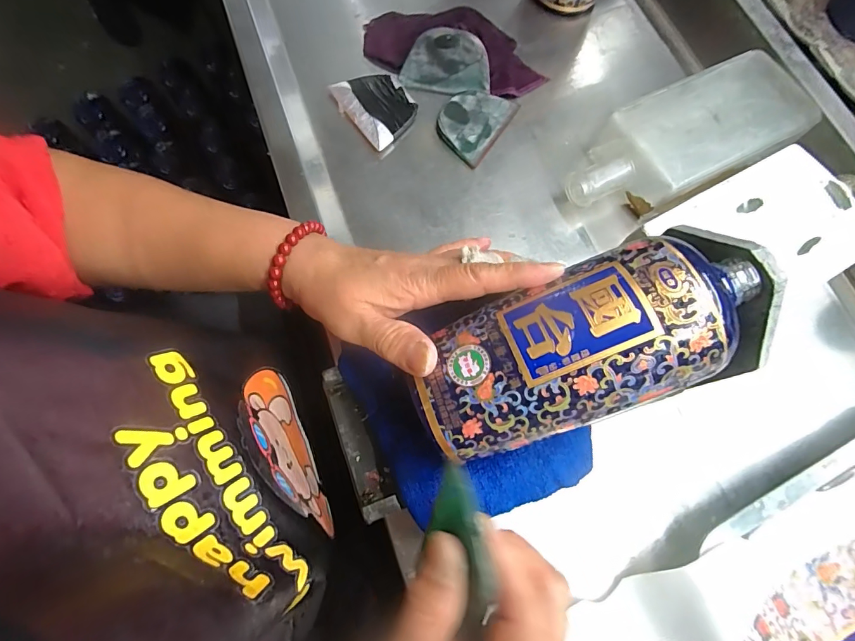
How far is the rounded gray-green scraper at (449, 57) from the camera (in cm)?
40.7
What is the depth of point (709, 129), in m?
0.363
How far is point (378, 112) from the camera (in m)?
0.403
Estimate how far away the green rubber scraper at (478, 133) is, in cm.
40.0
